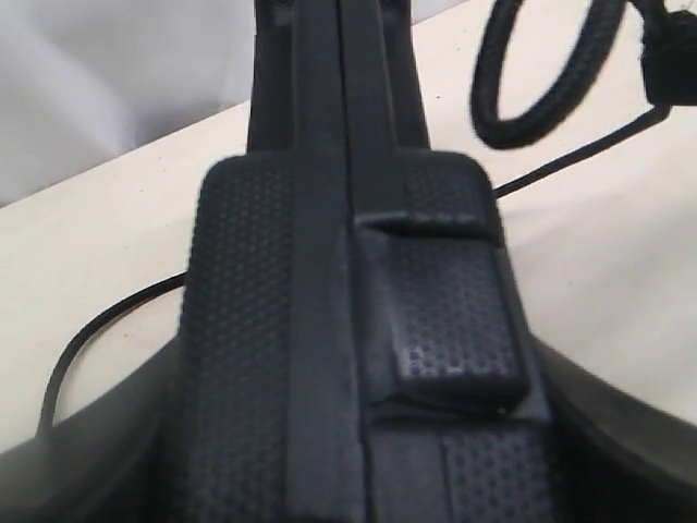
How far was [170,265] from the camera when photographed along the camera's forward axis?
0.360 meters

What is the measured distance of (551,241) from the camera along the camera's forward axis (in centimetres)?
34.8

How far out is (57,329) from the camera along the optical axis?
33.8 cm

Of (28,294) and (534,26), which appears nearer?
(28,294)

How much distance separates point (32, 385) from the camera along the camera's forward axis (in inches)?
12.49

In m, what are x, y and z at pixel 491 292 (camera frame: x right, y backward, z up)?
(0.021, -0.079, -0.008)

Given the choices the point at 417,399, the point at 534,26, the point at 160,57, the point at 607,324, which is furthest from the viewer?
the point at 534,26

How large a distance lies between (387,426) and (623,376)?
27.1cm

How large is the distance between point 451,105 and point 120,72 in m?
0.250

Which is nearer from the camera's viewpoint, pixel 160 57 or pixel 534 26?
pixel 160 57

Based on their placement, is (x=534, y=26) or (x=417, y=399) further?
(x=534, y=26)

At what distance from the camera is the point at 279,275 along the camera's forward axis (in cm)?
8.0

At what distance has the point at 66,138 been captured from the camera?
393 millimetres

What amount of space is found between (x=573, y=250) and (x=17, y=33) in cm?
36.7

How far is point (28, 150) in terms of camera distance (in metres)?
0.383

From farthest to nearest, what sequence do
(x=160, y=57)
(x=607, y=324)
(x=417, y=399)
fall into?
1. (x=160, y=57)
2. (x=607, y=324)
3. (x=417, y=399)

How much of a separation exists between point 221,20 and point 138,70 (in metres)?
0.070

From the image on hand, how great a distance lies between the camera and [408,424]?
0.069 metres

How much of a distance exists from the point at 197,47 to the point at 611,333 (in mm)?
341

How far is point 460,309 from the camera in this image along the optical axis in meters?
0.077

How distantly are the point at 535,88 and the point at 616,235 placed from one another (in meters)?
0.151

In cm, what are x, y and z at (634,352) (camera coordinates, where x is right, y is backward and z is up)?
(16.0, -30.0, -6.4)

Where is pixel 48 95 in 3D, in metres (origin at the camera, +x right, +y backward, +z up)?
(-0.199, -0.362, 0.095)
